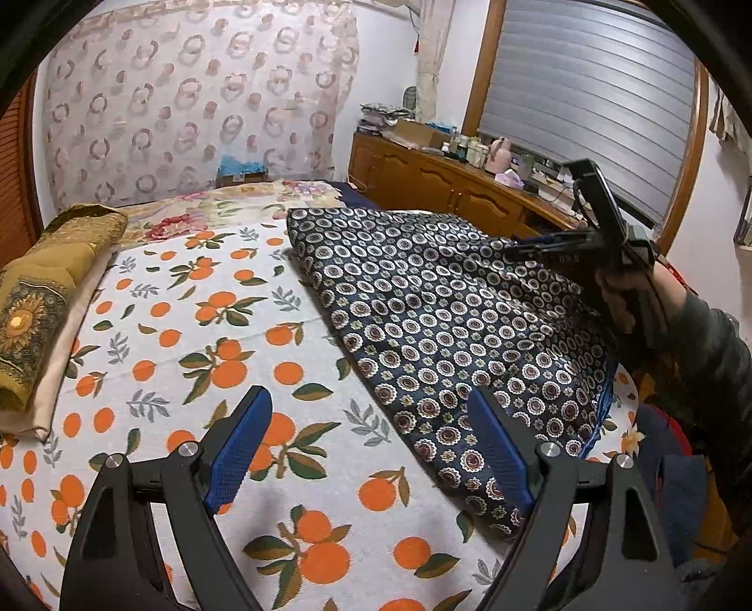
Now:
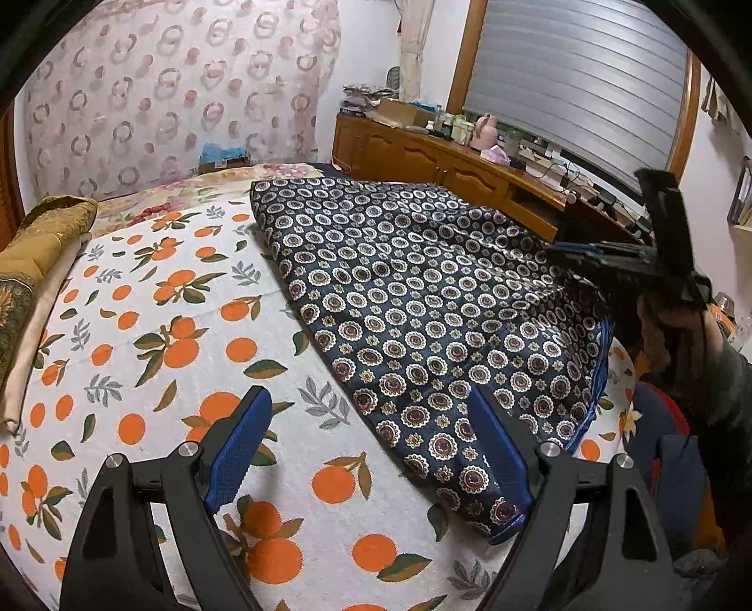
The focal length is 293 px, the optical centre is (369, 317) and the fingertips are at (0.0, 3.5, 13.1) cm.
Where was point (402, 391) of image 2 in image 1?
[436, 413]
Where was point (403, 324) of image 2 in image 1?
[435, 353]
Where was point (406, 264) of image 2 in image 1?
[435, 297]
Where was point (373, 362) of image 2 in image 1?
[411, 388]
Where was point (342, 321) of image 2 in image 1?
[382, 350]
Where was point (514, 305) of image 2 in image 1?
[531, 336]
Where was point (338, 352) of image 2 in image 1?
[380, 378]
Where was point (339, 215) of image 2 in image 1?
[373, 246]
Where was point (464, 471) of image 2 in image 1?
[490, 481]
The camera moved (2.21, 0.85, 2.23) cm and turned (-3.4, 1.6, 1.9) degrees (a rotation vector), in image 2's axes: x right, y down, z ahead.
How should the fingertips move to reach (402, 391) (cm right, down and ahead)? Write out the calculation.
In image 1: (436, 413)
Lens distortion: too large to triangulate
Estimated depth ≈ 16.6 cm
Right of the camera = (x − centre x) × depth ÷ focal length = (402 − 369) × 16.6 ÷ 293 = 1.9 cm
Down from the camera = (y − centre y) × depth ÷ focal length = (391 − 317) × 16.6 ÷ 293 = 4.2 cm
From the fingertips = (right, down, depth) − fingertips = (1.9, 4.2, 16.6) − (0.0, 3.5, 13.1) = (1.9, 0.7, 3.5) cm
Between the fingers? no
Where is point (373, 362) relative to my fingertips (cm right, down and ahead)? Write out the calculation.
In image 1: (411, 388)
Lens distortion: small
Without the rotation = (411, 388) rotated by (3.4, -1.6, -1.9) degrees = (404, 368)
Shift in x = 404 − 373 = 31 px
Pixels from centre = 404 − 369 = 35 px
Depth = (focal length × move right − pixels from centre × move ahead) ÷ shift = (293 × 2.21 − 35 × 2.23) ÷ 31 = (647.53 − 78.05) ÷ 31 = 569.48 ÷ 31 = 18.4 cm
Right of the camera = (x − centre x) × depth ÷ focal length = (373 − 369) × 18.4 ÷ 293 = 0.3 cm
Down from the camera = (y − centre y) × depth ÷ focal length = (362 − 317) × 18.4 ÷ 293 = 2.8 cm
From the fingertips = (right, down, depth) − fingertips = (0.3, 2.8, 18.4) − (0.0, 3.5, 13.1) = (0.3, -0.7, 5.3) cm
Between the fingers? no
